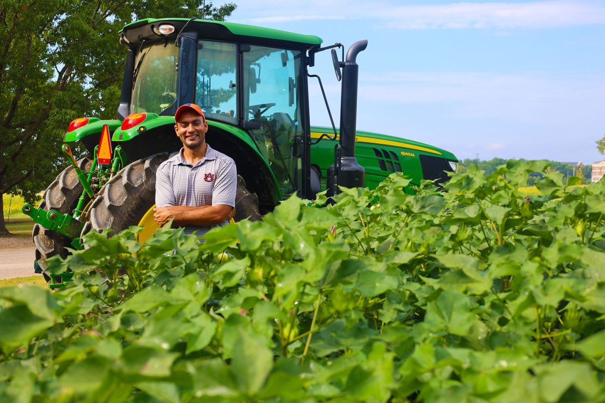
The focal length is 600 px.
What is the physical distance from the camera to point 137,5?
18.2 meters

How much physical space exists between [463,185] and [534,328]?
0.58 m

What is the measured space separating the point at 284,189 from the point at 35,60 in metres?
12.7

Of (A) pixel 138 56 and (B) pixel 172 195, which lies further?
(A) pixel 138 56

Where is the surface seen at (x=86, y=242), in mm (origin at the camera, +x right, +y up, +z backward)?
(-493, -93, -1375)

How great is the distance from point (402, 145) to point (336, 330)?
26.0 ft

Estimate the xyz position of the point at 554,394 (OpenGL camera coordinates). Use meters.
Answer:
(0.26, -0.20, -0.62)

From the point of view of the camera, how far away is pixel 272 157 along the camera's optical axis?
615 cm

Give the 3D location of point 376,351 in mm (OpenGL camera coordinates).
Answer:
(104, -212, -851)

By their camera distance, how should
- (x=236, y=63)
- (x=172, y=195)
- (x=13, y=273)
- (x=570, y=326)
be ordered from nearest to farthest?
(x=570, y=326), (x=172, y=195), (x=236, y=63), (x=13, y=273)

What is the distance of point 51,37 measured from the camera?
16062 millimetres

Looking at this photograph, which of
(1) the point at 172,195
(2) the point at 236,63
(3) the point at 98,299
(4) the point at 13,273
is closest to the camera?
(3) the point at 98,299

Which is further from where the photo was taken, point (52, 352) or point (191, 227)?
point (191, 227)

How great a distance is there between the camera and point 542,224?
1.32 m

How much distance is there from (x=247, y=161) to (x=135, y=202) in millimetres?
1332

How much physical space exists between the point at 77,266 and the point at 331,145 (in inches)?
245

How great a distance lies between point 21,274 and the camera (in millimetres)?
9211

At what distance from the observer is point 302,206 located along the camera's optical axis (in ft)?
5.91

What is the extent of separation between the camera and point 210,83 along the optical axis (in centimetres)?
548

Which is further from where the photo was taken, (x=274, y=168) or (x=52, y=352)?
(x=274, y=168)

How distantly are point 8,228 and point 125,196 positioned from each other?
20.3 metres

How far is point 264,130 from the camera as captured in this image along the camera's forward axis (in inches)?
236

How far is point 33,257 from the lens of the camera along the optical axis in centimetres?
1220
